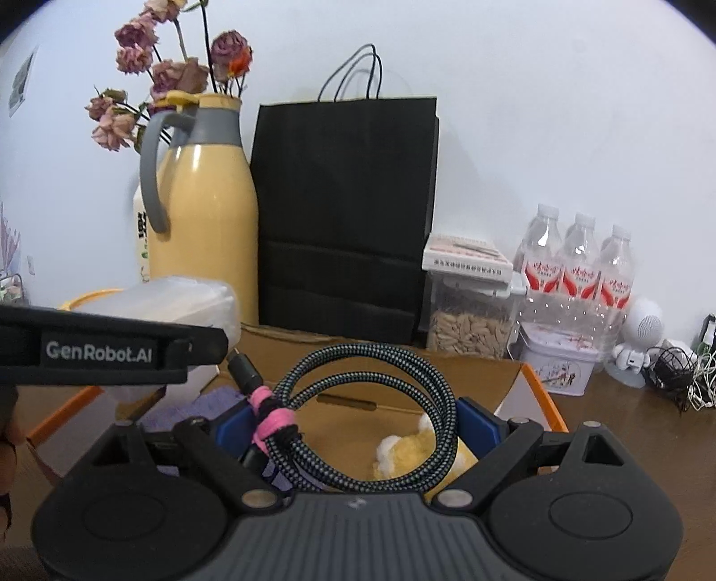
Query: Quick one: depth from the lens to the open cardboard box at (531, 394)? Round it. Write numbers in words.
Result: twenty-five centimetres
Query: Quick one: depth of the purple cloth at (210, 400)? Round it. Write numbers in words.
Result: twenty-five centimetres
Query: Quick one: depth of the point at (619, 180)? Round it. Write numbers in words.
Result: thirty-six centimetres
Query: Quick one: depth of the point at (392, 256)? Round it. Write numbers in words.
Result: thirty-nine centimetres
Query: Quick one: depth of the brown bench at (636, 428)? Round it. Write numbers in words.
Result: twenty-eight centimetres
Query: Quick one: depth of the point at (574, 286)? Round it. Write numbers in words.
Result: thirty-nine centimetres
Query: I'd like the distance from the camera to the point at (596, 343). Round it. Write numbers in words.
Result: forty-one centimetres
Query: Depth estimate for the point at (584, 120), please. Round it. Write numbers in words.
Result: thirty-four centimetres
